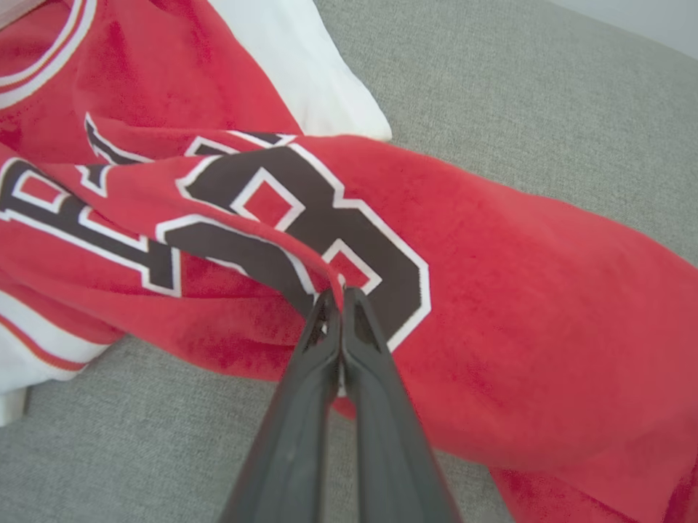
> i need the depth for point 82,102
152 millimeters
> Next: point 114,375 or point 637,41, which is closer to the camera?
point 114,375
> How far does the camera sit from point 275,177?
121 millimeters
